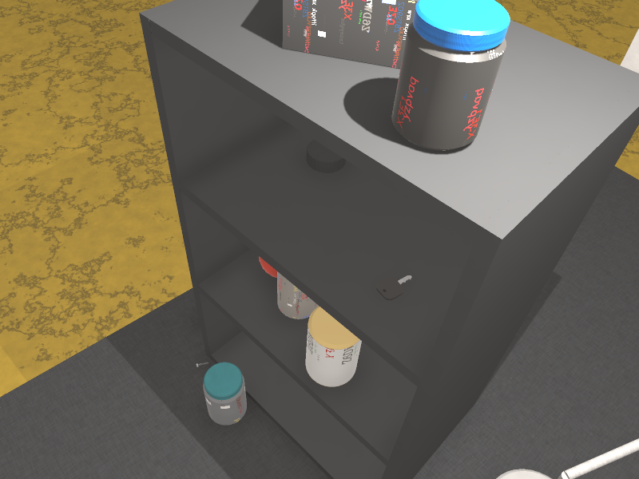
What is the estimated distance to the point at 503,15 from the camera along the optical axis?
1.248 feet

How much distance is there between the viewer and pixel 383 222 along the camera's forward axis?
0.69 meters

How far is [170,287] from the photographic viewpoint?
7.267 feet

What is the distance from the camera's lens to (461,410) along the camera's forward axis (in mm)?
892

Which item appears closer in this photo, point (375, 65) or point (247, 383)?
point (375, 65)

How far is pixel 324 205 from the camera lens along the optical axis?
70.6cm

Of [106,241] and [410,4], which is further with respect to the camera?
[106,241]

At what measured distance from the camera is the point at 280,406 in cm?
98.7

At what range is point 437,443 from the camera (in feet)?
2.96

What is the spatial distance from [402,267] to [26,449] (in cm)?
73.5

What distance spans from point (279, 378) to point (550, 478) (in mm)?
499

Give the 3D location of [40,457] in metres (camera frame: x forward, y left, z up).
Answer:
(0.923, 0.470, -0.366)

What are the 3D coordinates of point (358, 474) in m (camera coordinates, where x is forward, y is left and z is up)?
(0.914, -0.065, -0.392)

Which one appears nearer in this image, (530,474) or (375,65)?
(375,65)

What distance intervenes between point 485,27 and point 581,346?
37.19 inches

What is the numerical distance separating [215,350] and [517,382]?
587 mm

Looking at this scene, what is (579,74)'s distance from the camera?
528 mm

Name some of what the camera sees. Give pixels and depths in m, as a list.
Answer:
- can [330,350]: 0.700 m
- jar [449,71]: 0.380 m
